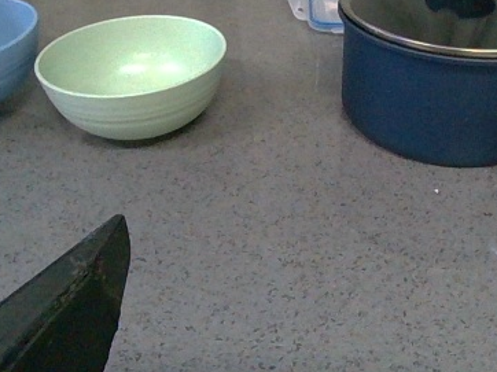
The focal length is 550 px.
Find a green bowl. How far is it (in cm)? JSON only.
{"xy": [128, 77], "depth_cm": 44.4}
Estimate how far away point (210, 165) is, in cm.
36.6
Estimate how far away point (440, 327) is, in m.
0.26
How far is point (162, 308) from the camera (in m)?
0.27
